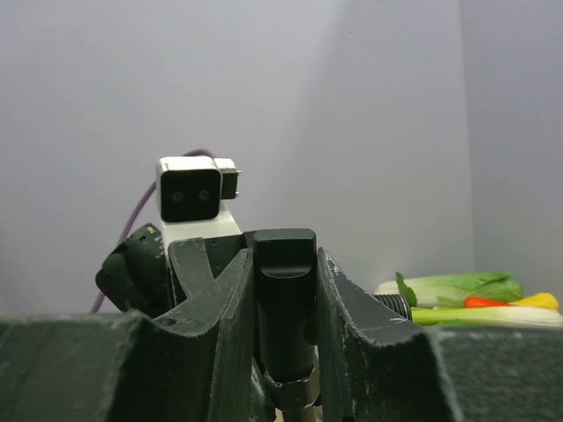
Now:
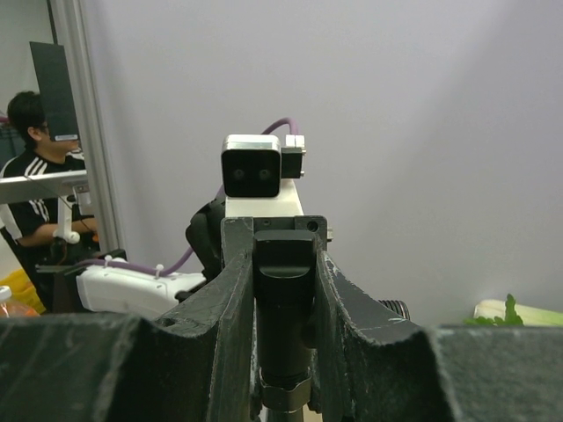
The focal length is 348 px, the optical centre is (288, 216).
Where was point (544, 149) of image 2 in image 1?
[388, 147]
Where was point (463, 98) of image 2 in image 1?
[318, 114]
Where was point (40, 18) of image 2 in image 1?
out of view
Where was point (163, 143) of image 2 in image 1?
[19, 209]
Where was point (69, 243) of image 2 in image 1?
out of view
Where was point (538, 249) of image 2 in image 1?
[406, 229]
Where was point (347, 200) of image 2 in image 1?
[240, 225]
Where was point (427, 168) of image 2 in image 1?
[304, 180]
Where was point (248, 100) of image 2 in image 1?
[116, 145]
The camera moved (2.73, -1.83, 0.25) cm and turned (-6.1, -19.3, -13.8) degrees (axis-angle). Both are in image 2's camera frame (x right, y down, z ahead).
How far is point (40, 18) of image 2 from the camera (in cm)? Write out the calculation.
Match in image 1: out of view, so can't triangulate
Depth ≈ 268.9 cm
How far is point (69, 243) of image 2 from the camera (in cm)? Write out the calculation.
Match in image 1: out of view, so can't triangulate
Depth ≈ 146.9 cm
